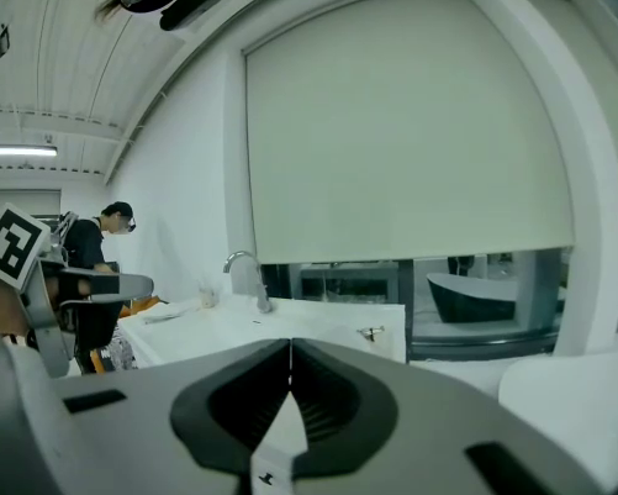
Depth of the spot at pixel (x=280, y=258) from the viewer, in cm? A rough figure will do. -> About 92 cm
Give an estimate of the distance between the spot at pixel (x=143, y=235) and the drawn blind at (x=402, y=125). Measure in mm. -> About 2093 mm
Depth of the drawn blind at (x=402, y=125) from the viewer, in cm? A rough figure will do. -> About 58 cm
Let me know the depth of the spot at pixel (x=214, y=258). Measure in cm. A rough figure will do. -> About 88 cm
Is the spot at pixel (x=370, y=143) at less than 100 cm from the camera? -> Yes
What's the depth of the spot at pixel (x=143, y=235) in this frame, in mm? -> About 1373 mm
